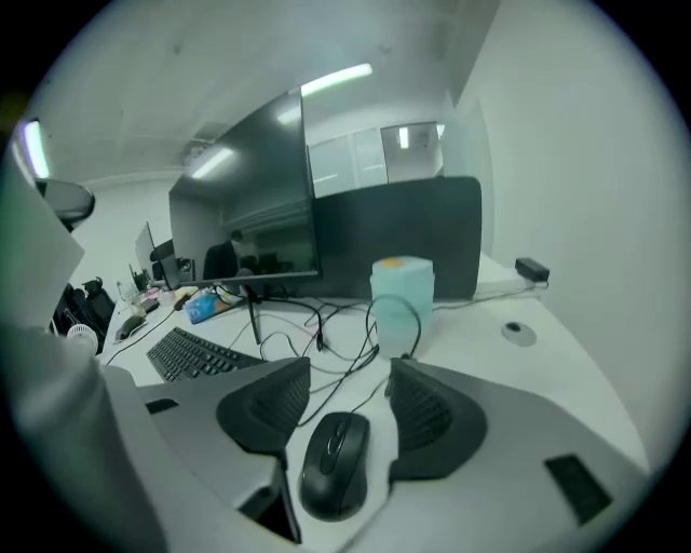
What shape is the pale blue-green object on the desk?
It is an upright, angular prism with flat sides, like a faceted box.
How much distance separates the camera from point <381, 309>? Give it in inches.
Point <381, 309> sits about 7.7 inches away.
Distance of point <464, 338> from the lens? Give it in inches.
Maybe 9.0 inches.
Tell me which of point <368, 149> and point <347, 300> is more distant from the lens.
Point <368, 149> is the more distant one.
Does point <462, 225> or the pale green container at <402, 291> sit farther from the camera?
Point <462, 225> is the more distant one.
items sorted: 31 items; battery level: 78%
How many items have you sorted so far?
31 items
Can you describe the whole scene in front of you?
I'm looking at a white office desk through a round fisheye view, with my two dark gripper fingers in the foreground. On the desk are a monitor, a black keyboard, a black mouse, a pale blue-green object and a tangle of dark cables. Behind them are a dark divider panel, white walls and bright ceiling lights.
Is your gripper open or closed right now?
It's open.
